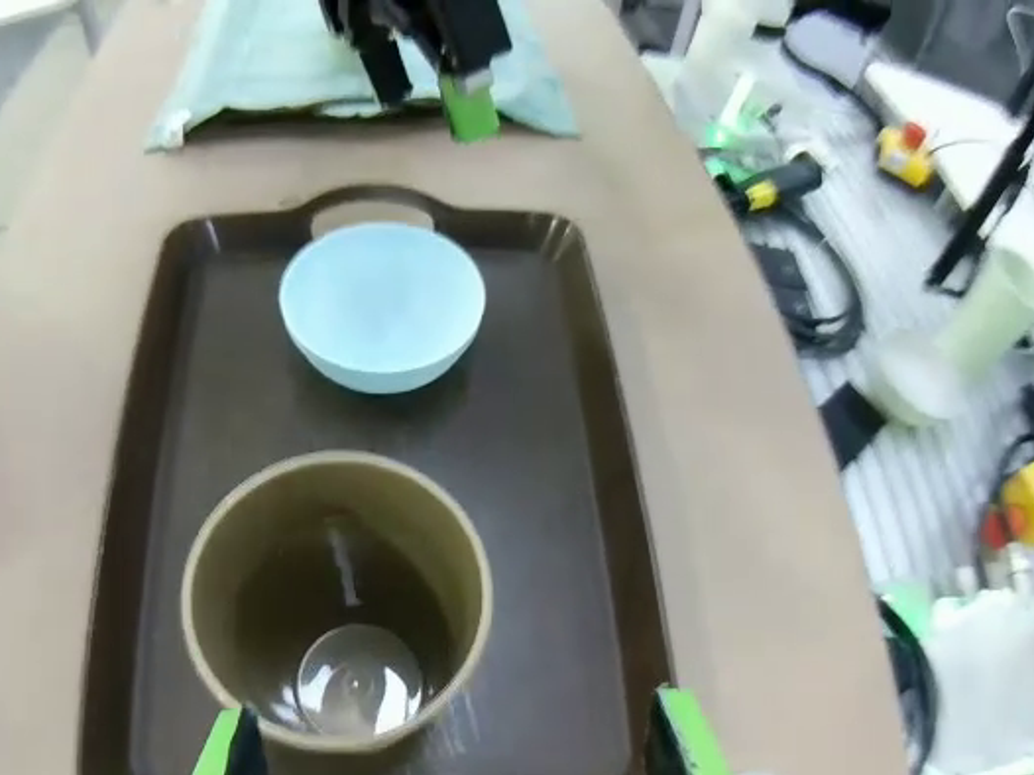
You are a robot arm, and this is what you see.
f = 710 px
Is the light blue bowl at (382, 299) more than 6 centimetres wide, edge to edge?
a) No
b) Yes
b) Yes
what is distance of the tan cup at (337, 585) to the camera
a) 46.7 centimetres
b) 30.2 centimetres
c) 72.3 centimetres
b) 30.2 centimetres
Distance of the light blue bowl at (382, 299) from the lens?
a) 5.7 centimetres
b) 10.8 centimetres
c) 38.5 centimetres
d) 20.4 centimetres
c) 38.5 centimetres
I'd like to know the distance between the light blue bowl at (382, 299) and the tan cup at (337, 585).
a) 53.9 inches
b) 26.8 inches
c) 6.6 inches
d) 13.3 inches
c) 6.6 inches
